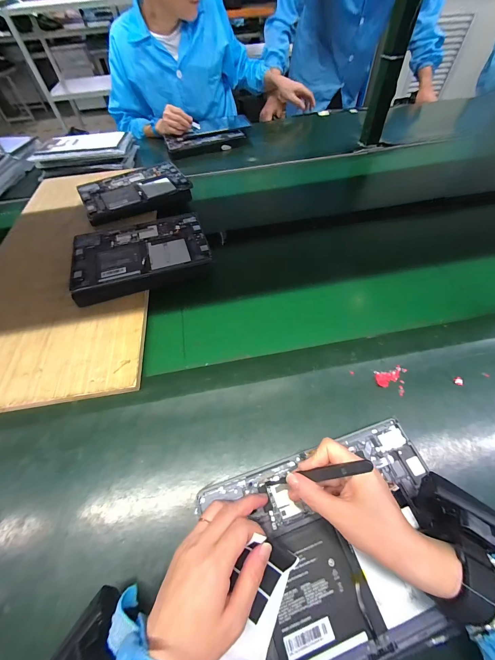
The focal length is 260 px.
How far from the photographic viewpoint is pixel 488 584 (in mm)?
192

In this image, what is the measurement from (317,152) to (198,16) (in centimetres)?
59.7

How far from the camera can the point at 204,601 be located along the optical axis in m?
0.196

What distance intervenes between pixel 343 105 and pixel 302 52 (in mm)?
312

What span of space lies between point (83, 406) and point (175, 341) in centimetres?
15.7

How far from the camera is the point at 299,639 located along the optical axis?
0.737 feet

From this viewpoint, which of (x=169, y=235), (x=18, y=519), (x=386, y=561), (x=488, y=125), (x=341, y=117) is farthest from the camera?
(x=488, y=125)

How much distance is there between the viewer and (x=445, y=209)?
2.320ft

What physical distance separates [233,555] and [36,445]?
30.5cm

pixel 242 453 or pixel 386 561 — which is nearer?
pixel 386 561

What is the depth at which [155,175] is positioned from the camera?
668 millimetres

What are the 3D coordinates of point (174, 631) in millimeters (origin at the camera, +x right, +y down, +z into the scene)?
(-55, 227, 192)

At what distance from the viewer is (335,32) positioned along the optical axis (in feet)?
3.671

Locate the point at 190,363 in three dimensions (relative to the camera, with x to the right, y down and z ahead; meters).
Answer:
(-0.092, 0.053, 0.409)

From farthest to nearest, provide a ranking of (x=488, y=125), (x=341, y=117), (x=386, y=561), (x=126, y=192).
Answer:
1. (x=488, y=125)
2. (x=341, y=117)
3. (x=126, y=192)
4. (x=386, y=561)

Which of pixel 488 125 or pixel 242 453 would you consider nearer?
pixel 242 453

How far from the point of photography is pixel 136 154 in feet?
2.749

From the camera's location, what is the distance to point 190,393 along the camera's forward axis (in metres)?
0.360

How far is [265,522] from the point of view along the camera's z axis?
27.1 centimetres

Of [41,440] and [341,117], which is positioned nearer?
[41,440]

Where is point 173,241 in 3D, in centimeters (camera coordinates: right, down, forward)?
(-14.7, -17.6, 50.8)

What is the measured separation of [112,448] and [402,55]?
103.0cm

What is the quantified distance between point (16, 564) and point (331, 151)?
1458 mm
